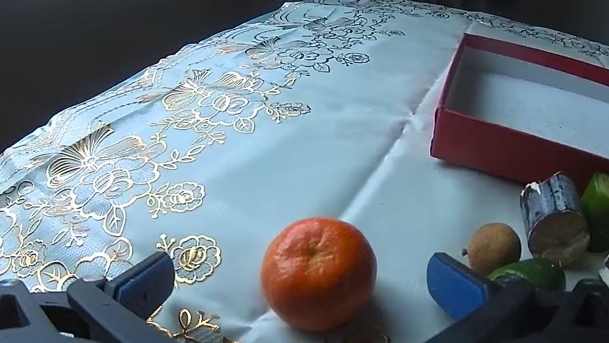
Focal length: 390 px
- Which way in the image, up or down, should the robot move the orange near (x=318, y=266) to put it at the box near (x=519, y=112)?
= up
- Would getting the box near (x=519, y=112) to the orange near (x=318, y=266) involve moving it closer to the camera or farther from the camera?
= closer
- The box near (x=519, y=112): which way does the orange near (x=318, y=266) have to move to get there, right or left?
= right
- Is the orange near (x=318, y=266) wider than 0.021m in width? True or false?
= True
